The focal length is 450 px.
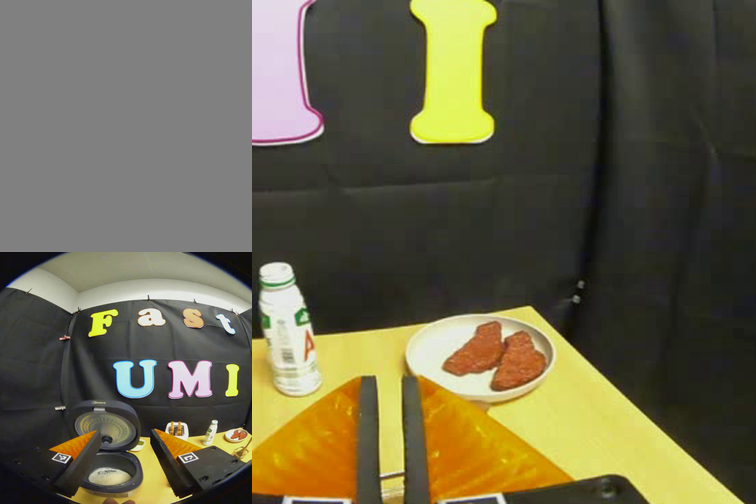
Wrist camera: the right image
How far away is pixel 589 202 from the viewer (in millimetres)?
982

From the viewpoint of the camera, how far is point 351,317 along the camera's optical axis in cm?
78.2

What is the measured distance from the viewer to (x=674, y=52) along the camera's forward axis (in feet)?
2.63

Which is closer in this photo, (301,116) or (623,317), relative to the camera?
(301,116)

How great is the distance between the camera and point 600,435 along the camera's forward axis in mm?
464

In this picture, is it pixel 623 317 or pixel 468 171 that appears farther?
pixel 623 317

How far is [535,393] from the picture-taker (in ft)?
1.77

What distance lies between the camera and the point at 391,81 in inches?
26.52

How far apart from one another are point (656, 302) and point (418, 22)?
0.81 meters

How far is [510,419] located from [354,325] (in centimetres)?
42.7

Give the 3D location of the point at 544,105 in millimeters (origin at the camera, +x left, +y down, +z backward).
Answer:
(-91, -326, -841)

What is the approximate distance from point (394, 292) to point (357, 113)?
38.0 cm

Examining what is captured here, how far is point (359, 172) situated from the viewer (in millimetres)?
699

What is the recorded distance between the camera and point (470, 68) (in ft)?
2.42

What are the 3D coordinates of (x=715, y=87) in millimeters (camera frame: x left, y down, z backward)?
(-456, -341, -765)

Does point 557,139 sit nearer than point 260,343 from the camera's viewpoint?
No

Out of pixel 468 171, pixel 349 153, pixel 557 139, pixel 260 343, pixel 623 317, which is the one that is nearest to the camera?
pixel 260 343

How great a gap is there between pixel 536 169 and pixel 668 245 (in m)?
0.34

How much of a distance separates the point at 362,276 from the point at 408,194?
0.19 metres

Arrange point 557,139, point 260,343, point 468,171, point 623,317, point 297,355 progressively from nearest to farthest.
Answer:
1. point 297,355
2. point 260,343
3. point 468,171
4. point 557,139
5. point 623,317

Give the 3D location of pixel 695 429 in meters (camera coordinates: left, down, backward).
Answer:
(-0.475, 0.477, -0.887)

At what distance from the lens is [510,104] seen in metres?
0.80

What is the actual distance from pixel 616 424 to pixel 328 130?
65.2 cm
